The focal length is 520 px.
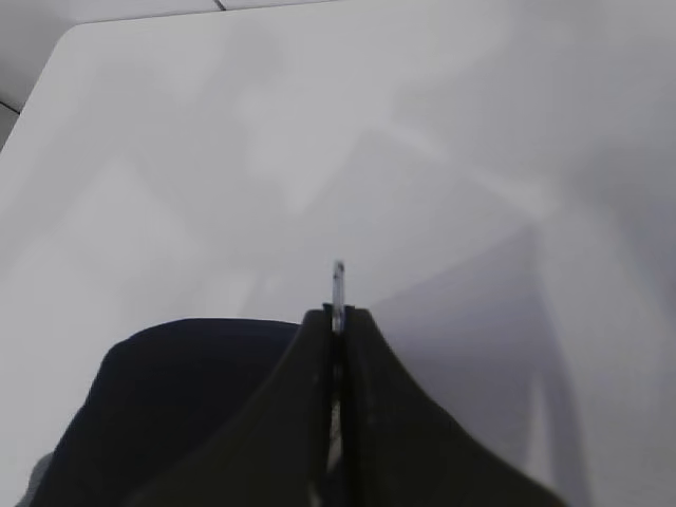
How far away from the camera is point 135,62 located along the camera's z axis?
22.84 inches

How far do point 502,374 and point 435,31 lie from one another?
271mm

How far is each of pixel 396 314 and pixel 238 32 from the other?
34.3cm

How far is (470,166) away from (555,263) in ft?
0.294

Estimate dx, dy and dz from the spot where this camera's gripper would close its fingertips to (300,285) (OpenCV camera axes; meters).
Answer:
(-0.029, 0.013, 0.264)

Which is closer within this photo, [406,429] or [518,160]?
[406,429]

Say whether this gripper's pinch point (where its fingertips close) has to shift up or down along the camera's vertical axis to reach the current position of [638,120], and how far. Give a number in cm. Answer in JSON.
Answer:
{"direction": "up", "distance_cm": 9.6}

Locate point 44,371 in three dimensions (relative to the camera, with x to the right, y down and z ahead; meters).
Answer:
(-0.254, 0.118, 0.450)

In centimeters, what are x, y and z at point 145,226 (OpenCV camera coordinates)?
(-17.8, -0.7, 47.4)

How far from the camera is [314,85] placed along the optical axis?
0.455 m

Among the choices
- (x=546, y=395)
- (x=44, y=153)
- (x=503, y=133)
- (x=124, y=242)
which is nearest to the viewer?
(x=546, y=395)

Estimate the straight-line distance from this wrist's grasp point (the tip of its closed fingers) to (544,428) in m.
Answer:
0.217

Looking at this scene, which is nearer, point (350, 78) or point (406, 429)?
point (406, 429)

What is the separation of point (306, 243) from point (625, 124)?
0.229 m

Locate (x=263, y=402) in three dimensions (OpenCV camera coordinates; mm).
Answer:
(-12, 26, 80)

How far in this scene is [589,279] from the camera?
305mm

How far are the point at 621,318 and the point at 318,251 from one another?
0.662 feet

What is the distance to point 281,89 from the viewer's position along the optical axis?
0.470m

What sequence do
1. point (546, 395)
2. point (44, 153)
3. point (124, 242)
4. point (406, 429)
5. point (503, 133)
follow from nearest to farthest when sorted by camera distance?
point (406, 429), point (546, 395), point (503, 133), point (124, 242), point (44, 153)

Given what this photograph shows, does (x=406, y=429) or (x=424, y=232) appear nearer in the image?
(x=406, y=429)

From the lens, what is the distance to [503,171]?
0.351m

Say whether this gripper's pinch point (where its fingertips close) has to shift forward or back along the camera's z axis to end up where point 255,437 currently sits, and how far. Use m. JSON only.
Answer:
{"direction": "back", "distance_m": 0.051}

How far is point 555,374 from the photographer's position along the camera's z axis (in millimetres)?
295

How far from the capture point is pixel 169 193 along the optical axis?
1.567 feet

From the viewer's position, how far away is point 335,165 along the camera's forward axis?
41.3cm

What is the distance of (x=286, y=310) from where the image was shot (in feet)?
1.249

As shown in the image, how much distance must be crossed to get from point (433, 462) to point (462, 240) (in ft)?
0.951
